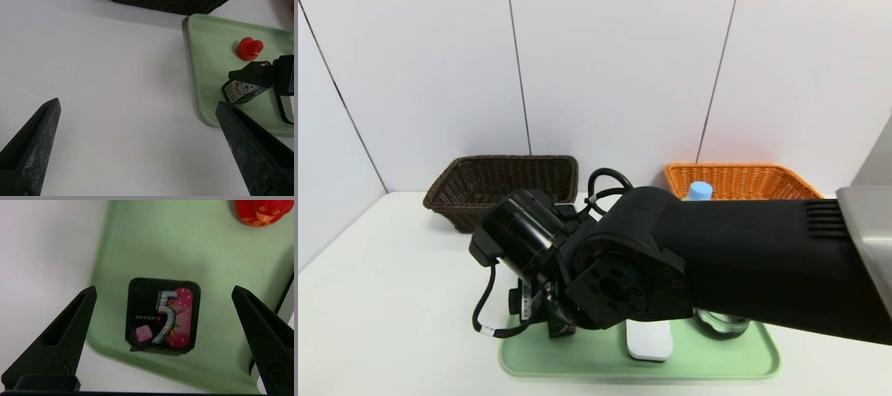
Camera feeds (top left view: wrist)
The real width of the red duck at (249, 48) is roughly 45 millimetres.
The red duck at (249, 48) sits 420 millimetres from the camera.
